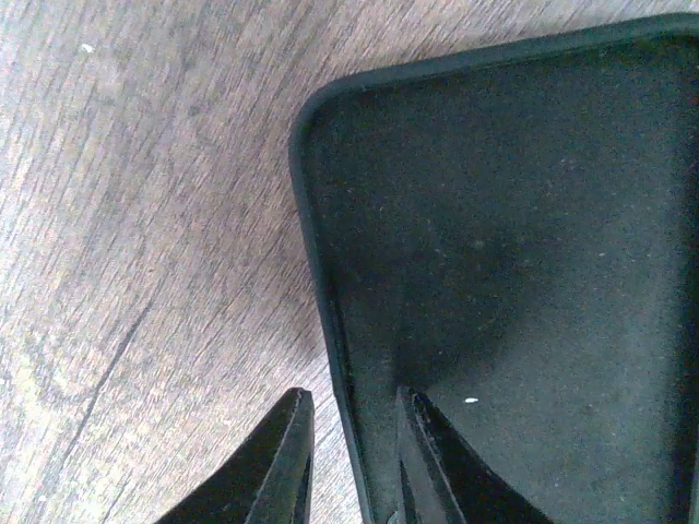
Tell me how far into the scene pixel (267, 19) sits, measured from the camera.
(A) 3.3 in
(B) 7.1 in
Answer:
(A) 3.3 in
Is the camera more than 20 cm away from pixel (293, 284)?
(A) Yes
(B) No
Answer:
(B) No
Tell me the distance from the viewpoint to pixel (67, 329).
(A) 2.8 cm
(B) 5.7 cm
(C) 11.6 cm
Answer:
(C) 11.6 cm
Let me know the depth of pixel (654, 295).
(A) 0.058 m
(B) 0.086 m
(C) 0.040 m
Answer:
(B) 0.086 m
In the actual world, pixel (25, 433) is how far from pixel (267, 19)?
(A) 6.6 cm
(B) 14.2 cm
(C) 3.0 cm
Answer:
(B) 14.2 cm
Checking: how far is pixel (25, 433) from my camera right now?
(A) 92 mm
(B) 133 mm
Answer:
(B) 133 mm
